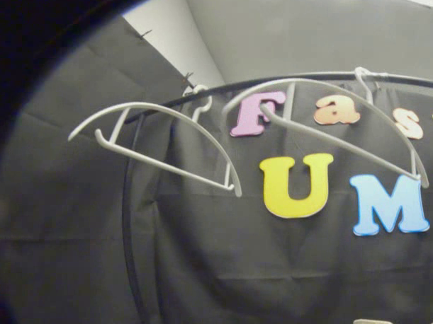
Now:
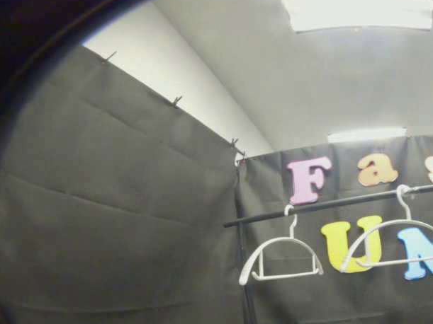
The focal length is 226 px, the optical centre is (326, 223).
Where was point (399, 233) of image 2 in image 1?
[352, 179]
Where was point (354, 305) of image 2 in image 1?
[289, 260]
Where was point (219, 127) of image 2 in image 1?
[178, 62]
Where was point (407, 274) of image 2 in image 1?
[357, 229]
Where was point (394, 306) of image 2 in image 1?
[338, 267]
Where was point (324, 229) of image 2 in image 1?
[263, 164]
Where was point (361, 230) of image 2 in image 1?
[306, 168]
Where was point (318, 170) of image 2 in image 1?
[270, 103]
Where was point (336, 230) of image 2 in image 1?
[278, 166]
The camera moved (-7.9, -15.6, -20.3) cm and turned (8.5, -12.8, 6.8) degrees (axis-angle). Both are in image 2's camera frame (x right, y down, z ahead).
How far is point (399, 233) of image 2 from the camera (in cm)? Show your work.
Match in image 1: (352, 179)
Lens distortion: too large to triangulate
Depth by eye ≈ 114.0 cm
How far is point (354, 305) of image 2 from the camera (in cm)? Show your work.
Match in image 1: (289, 260)
Lens distortion: too large to triangulate
Depth by eye ≈ 103.0 cm
